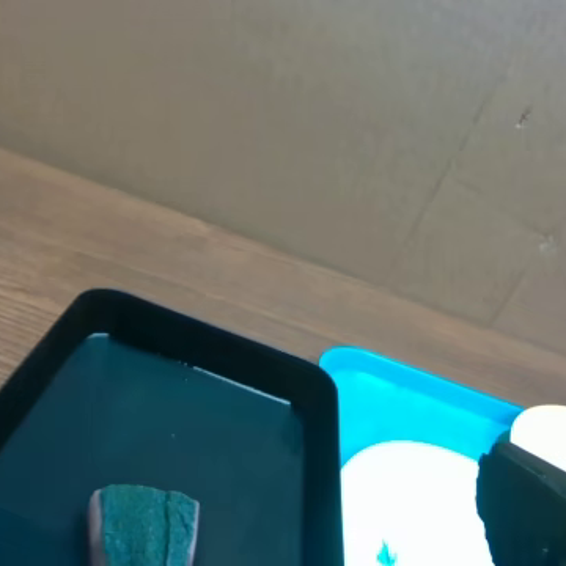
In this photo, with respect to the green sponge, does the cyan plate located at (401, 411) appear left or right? Right.
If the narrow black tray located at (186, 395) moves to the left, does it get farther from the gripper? Yes.
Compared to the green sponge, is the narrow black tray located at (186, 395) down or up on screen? Up.
